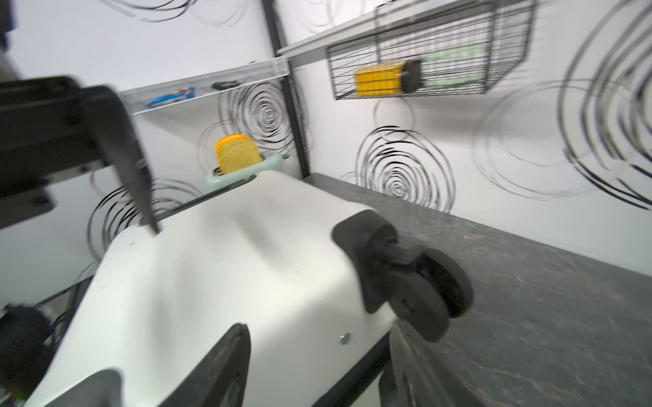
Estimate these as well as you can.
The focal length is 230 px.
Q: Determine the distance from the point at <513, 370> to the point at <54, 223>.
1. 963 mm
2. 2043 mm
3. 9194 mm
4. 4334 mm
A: 1. 963 mm
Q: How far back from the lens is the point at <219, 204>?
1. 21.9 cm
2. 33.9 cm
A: 2. 33.9 cm
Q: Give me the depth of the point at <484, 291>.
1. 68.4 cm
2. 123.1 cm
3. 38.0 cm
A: 3. 38.0 cm
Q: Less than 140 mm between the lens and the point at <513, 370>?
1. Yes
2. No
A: 2. No
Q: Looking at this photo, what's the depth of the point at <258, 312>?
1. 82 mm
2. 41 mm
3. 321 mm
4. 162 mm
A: 4. 162 mm
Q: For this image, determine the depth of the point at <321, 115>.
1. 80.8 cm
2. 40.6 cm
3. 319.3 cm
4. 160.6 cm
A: 1. 80.8 cm
